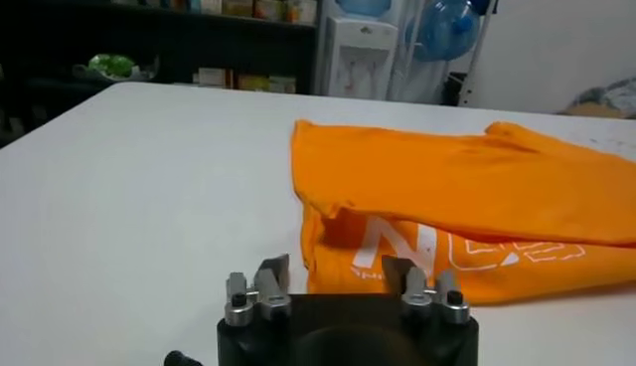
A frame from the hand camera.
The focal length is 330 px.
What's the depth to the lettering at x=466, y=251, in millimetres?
About 258 mm.
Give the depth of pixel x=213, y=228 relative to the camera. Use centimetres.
It's about 27.3 cm away.
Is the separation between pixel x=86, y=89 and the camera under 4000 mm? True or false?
true
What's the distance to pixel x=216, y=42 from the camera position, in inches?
69.3 in.
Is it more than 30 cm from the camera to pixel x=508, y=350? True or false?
false
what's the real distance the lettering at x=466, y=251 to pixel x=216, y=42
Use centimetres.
It comes to 184.3 cm.
